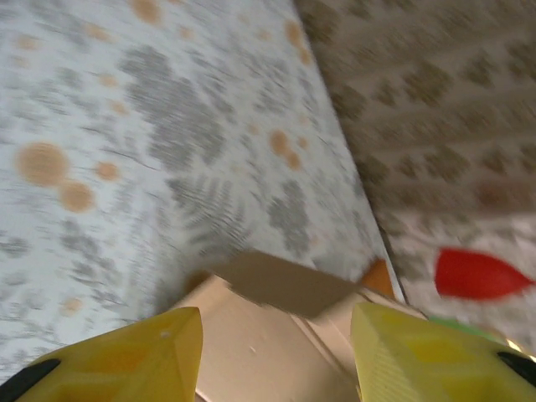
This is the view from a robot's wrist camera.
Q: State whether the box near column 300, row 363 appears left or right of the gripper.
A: Easy: right.
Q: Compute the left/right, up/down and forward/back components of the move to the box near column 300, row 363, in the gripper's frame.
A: It's 3.7 cm to the right, 31.9 cm down and 23.1 cm forward in the gripper's frame.
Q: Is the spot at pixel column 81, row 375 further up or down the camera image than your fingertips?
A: In the camera image, the spot at pixel column 81, row 375 appears further down.
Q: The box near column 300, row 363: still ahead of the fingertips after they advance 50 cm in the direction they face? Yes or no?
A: No
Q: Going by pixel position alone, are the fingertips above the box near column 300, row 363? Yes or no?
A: Yes.
